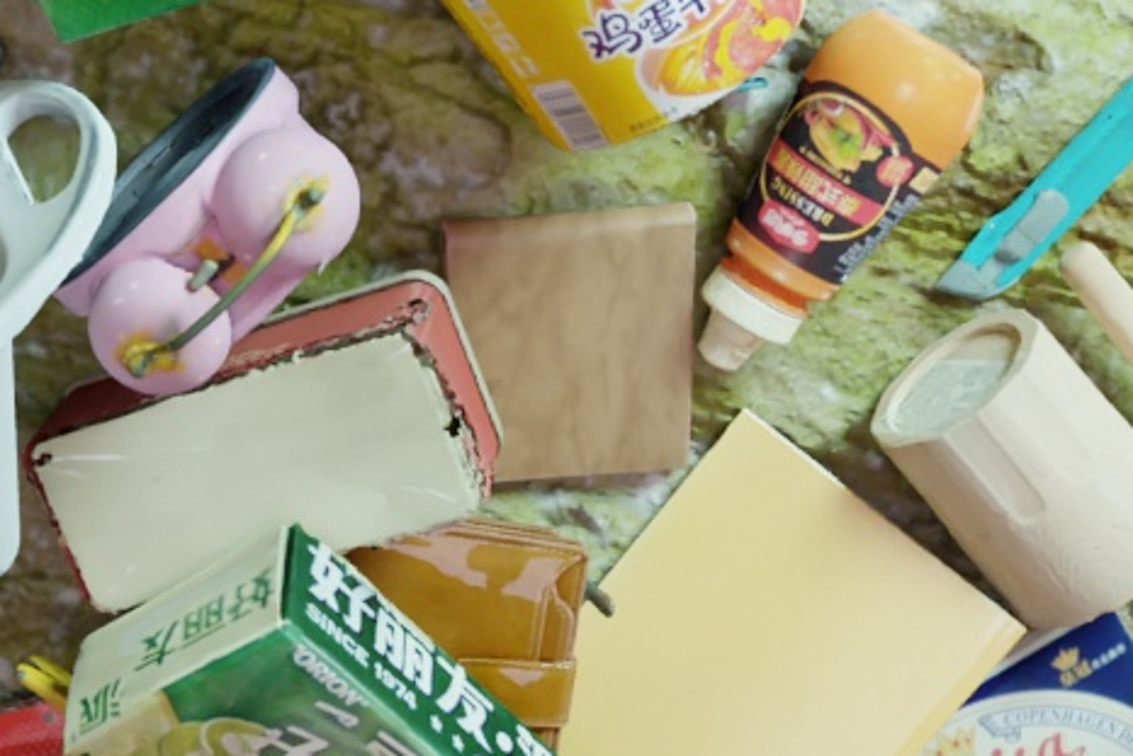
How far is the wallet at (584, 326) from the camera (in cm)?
90.0
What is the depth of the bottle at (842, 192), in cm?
87.1
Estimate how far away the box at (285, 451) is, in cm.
84.8
